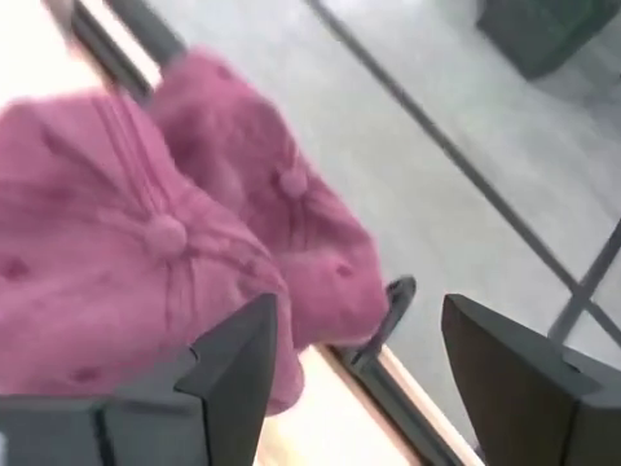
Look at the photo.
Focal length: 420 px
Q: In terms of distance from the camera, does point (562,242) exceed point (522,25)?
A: nope
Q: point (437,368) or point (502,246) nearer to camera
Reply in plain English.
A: In the depth comparison of point (437,368) and point (502,246), the closer one is point (437,368).
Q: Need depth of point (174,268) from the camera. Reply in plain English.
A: Along the camera's viewing axis, point (174,268) is 0.17 m out.
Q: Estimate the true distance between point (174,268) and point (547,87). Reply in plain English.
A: distance from point (174,268) to point (547,87) is roughly 2.77 m
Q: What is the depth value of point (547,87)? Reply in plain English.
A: By my estimate, point (547,87) is 2.38 m from the camera.
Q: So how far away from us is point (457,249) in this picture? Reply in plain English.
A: In this image, the depth of point (457,249) is roughly 1.62 m.
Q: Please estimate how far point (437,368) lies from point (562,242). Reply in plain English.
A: The real-world distance between point (437,368) and point (562,242) is approximately 0.96 m.
